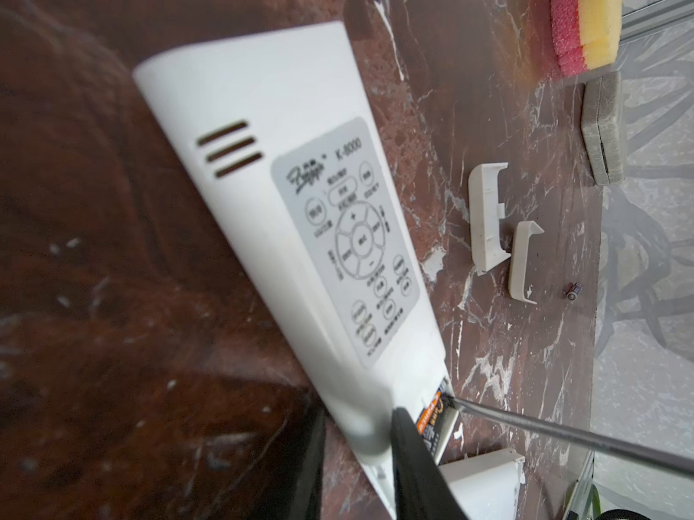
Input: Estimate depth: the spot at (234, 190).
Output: ~6.1 cm
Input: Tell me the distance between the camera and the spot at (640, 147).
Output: ~51.4 cm
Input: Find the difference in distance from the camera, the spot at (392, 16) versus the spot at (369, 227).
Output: ~2.8 cm
